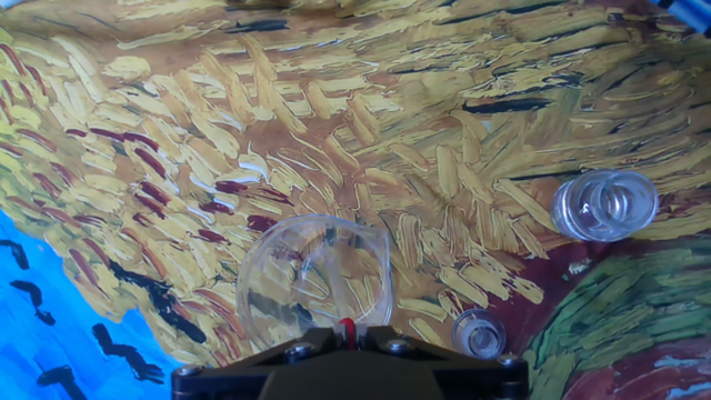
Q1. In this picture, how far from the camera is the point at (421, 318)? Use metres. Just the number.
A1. 0.368

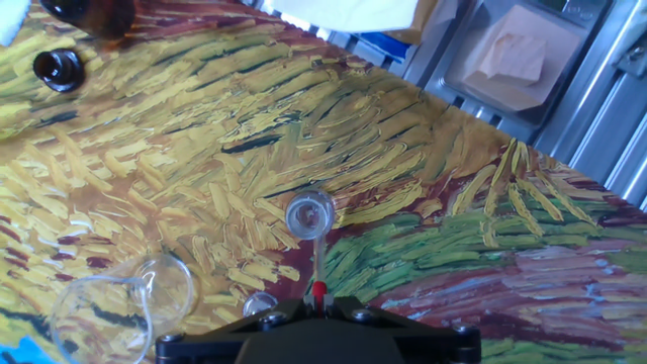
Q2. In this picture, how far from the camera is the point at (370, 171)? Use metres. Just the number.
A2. 0.455

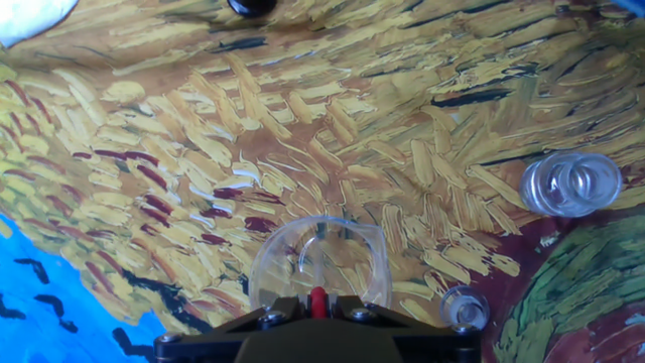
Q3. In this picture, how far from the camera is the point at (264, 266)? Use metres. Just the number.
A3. 0.380

